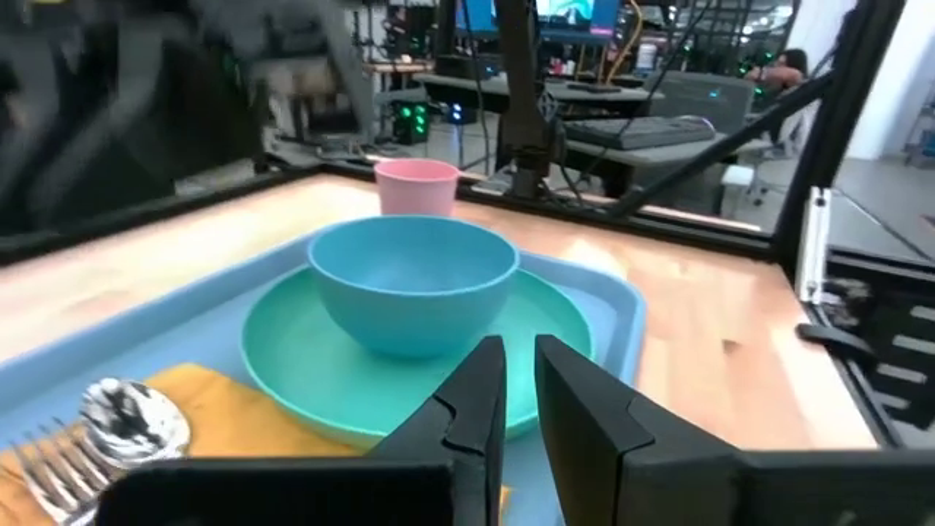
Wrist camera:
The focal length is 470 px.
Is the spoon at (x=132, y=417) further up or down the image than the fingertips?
Down

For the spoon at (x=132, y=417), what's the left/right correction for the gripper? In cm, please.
Left by 19.6 cm

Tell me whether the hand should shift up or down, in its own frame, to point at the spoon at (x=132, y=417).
Down

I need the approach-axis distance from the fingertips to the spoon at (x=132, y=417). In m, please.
0.115 m

